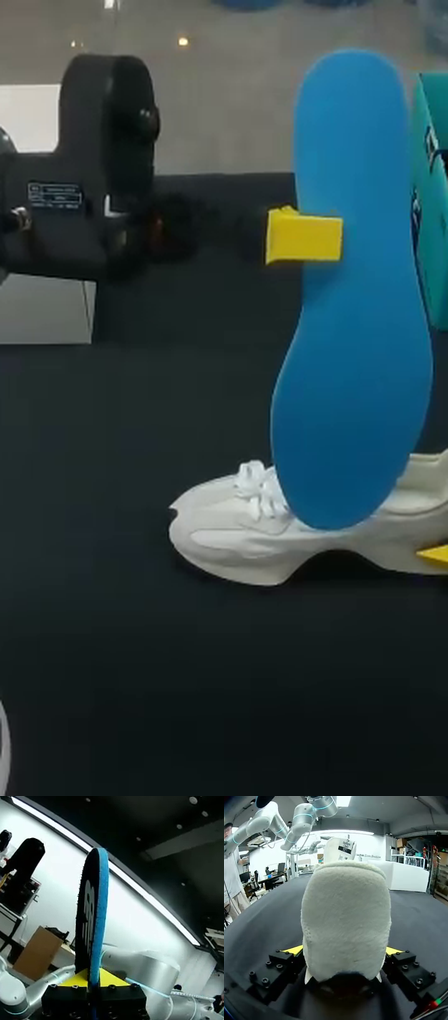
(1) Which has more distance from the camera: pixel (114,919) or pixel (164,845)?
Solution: Pixel (114,919).
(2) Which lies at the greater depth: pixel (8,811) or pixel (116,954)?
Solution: Pixel (8,811).
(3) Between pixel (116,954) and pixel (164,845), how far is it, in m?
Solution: 2.41 m.
